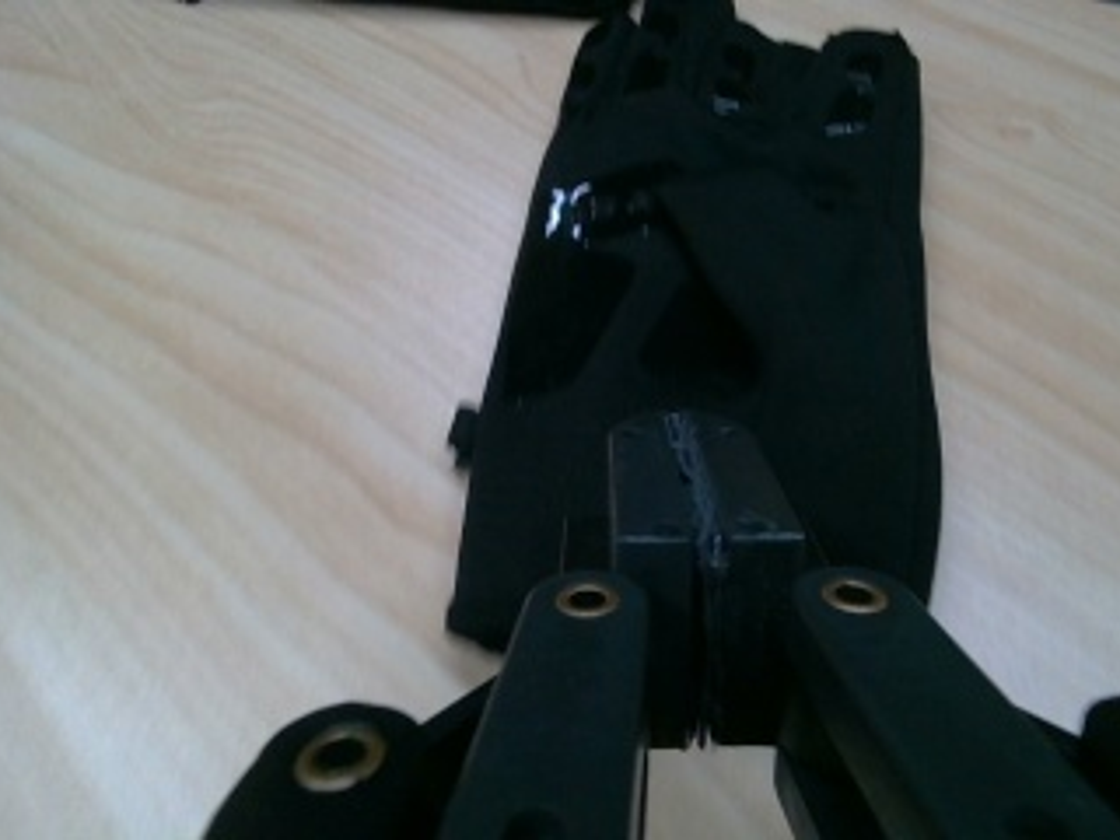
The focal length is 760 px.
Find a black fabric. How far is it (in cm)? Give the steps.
Location: (719, 278)
Endpoints: (505, 325), (925, 325)
Span in pixels = 925 − 505 = 420 px
Physical span ≈ 9.1 cm
Depth = focal length × physical span / span in pixels = 760 × 9.1 / 420 = 16.5 cm
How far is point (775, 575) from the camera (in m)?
0.07
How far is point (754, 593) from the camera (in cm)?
7.3
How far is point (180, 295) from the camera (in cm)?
19.1
